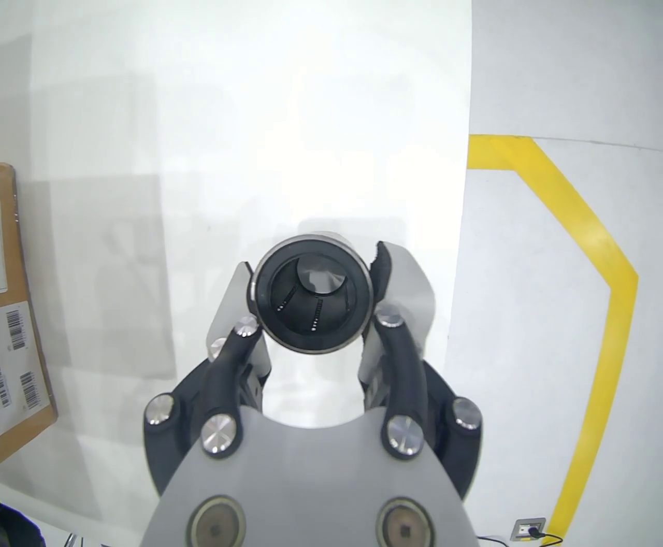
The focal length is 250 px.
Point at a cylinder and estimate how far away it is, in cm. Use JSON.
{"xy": [288, 302], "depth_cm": 11.9}
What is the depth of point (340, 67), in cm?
14.6
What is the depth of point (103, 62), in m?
0.161
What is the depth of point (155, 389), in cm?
20.1
